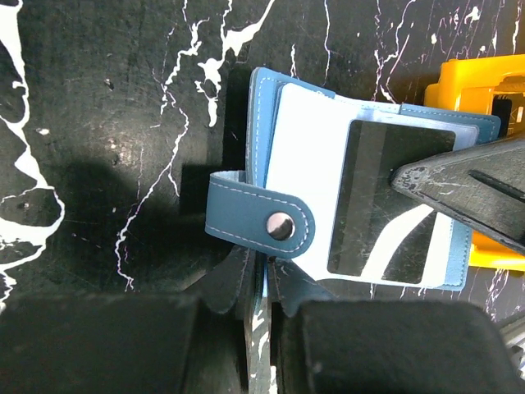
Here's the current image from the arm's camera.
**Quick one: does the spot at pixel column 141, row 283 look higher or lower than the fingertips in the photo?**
In the photo, the spot at pixel column 141, row 283 appears lower than the fingertips.

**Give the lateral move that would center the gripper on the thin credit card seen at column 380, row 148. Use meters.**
Probably 0.062 meters to the right.

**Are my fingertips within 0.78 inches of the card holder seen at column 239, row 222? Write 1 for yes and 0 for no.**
0

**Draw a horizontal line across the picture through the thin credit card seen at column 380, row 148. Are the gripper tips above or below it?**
In the picture, the gripper tips are below the thin credit card seen at column 380, row 148.

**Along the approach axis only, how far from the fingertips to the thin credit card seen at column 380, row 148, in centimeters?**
4.5 centimeters or so.

